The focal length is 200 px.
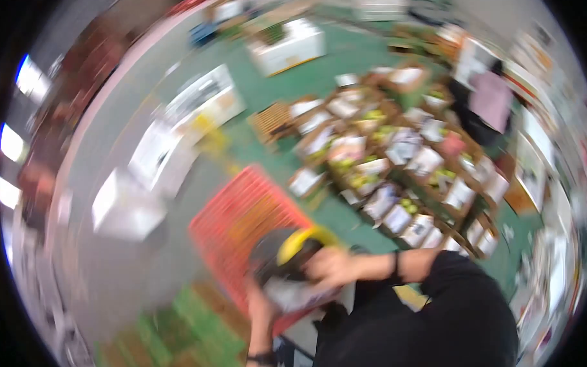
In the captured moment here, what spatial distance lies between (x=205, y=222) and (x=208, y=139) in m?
0.999

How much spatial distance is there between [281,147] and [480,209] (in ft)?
5.227

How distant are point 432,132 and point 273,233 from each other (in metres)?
1.013

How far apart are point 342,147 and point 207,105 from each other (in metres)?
1.107

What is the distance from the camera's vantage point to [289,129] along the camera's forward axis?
1323 millimetres

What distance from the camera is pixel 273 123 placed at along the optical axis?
1.297 meters

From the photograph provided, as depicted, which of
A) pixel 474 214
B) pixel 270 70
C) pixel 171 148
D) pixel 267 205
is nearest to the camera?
pixel 267 205

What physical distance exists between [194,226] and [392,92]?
1206 mm

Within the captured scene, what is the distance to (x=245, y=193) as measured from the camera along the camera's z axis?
73.6cm

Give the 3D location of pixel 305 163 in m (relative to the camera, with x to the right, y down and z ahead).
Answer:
(0.066, -0.113, 1.101)

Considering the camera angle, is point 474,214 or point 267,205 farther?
point 474,214

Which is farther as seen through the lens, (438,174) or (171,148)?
(171,148)

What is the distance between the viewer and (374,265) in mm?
348

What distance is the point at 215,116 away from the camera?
1.478 meters

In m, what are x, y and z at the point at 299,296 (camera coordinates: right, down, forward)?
(0.013, 0.271, 0.422)

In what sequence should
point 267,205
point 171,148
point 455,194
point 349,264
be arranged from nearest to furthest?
point 349,264 → point 267,205 → point 455,194 → point 171,148

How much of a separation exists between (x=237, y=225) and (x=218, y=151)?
39.28 inches

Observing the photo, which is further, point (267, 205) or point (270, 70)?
point (270, 70)

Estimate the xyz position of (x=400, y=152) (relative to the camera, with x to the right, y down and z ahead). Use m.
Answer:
(0.541, -0.161, 0.895)

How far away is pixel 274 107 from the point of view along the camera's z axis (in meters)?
1.337

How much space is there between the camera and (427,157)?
2.878 ft

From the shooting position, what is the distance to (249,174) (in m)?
0.779

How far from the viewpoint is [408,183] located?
0.926 metres
